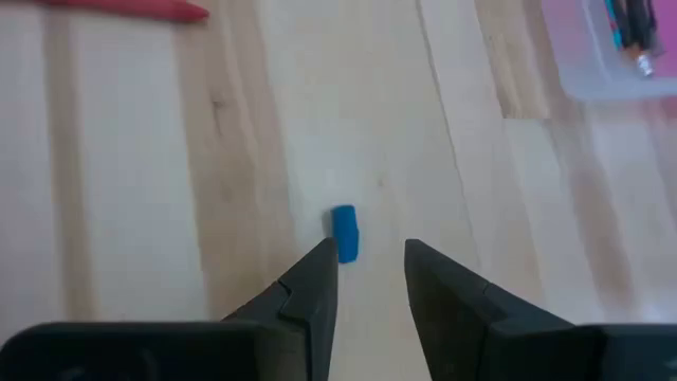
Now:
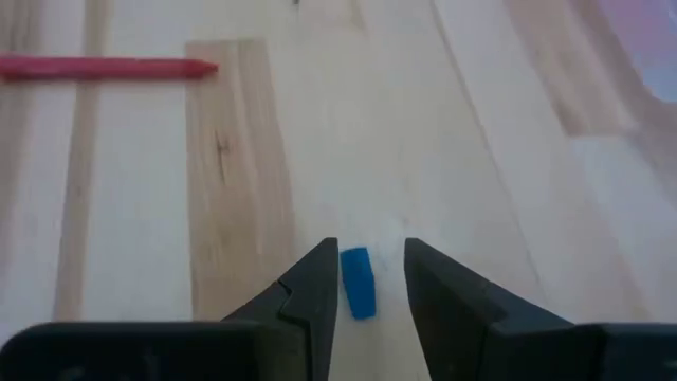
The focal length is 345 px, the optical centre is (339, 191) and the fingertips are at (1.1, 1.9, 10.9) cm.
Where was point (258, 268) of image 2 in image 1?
[258, 220]
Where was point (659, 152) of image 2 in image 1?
[561, 137]
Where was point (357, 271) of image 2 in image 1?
[345, 225]
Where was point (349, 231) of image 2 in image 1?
[336, 188]
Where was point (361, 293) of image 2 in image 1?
[347, 243]
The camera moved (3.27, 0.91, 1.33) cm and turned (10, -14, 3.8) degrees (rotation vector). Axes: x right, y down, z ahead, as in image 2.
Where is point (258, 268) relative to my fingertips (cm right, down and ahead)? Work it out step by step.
Match in image 1: (258, 220)
Lens distortion: small
With the camera's turn undone = (258, 220) rotated by (-10, 14, -3.8) degrees = (347, 283)
Parallax in x = 347 − 258 = 89 px
Pixels from centre = 347 − 339 = 8 px
Depth = (focal length × move right − pixels from centre × move ahead) ÷ parallax = (345 × 3.27 − 8 × 1.33) ÷ 89 = (1128.15 − 10.64) ÷ 89 = 1117.51 ÷ 89 = 12.6 cm
Right of the camera = (x − centre x) × depth ÷ focal length = (258 − 339) × 12.6 ÷ 345 = -3.0 cm
Down from the camera = (y − centre y) × depth ÷ focal length = (268 − 191) × 12.6 ÷ 345 = 2.8 cm
From the fingertips = (right, down, depth) − fingertips = (-3.0, 2.8, 12.6) − (1.1, 1.9, 10.9) = (-4.1, 0.9, 1.7) cm
Would the fingertips close on that exact spot? maybe
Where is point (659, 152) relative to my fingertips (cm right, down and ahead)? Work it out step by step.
Match in image 1: (561, 137)
Lens distortion: small
With the camera's turn undone = (561, 137) rotated by (-10, 14, -3.8) degrees = (696, 172)
Parallax in x = 696 − 659 = 37 px
Pixels from centre = 696 − 339 = 357 px
Depth = (focal length × move right − pixels from centre × move ahead) ÷ parallax = (345 × 3.27 − 357 × 1.33) ÷ 37 = (1128.15 − 474.81) ÷ 37 = 653.34 ÷ 37 = 17.7 cm
Right of the camera ≈ 16.6 cm
Down from the camera ≈ -2.0 cm
From the fingertips = (right, down, depth) − fingertips = (16.6, -2.0, 17.7) − (1.1, 1.9, 10.9) = (15.5, -3.9, 6.8) cm
Would the fingertips close on that exact spot? no
